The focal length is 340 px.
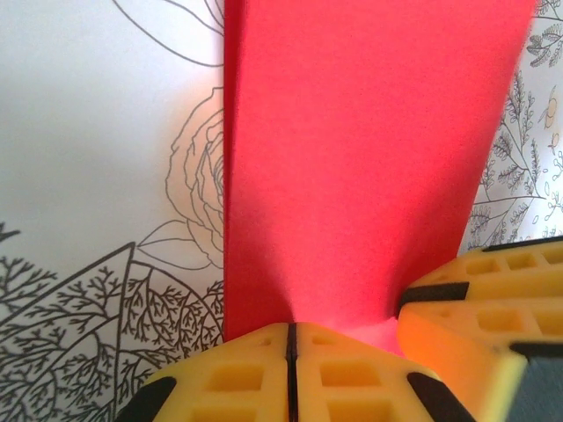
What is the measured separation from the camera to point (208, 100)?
6.7cm

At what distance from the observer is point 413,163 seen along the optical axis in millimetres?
108

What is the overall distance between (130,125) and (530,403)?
0.106 metres

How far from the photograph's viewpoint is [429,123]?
107 millimetres

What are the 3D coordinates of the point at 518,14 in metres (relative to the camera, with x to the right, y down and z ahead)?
(0.080, -0.067, 0.116)

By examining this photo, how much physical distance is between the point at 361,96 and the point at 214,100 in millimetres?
40

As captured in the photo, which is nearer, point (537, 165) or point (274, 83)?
point (274, 83)

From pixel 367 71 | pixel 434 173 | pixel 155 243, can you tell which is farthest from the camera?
pixel 434 173

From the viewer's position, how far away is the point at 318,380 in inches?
2.42

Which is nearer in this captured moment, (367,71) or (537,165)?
(367,71)

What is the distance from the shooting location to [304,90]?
78 mm

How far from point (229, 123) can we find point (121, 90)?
2.1cm

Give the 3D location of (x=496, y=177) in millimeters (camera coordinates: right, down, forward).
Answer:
(90, -15, 144)

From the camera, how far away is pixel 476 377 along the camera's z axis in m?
0.086

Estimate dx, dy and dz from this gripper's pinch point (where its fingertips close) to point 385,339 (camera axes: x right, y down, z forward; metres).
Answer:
(0.034, 0.012, 0.029)

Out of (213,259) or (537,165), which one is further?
(537,165)

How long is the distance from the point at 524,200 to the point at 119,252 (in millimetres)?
182

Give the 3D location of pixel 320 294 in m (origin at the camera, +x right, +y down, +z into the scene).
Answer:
(0.010, 0.024, 0.098)

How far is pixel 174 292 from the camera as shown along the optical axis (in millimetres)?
72

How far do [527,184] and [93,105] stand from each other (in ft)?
0.606

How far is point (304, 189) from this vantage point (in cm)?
8.5

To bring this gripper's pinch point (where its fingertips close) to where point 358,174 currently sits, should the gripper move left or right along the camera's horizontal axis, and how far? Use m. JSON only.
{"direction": "right", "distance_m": 0.019}

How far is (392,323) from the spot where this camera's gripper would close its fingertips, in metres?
0.047

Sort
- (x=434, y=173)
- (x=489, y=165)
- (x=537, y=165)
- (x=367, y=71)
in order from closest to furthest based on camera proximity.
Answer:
(x=367, y=71) → (x=434, y=173) → (x=489, y=165) → (x=537, y=165)

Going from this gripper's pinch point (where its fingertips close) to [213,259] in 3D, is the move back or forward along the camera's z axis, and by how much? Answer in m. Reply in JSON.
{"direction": "back", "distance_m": 0.018}

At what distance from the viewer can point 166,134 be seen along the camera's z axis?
0.209 feet

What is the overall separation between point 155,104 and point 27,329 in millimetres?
45
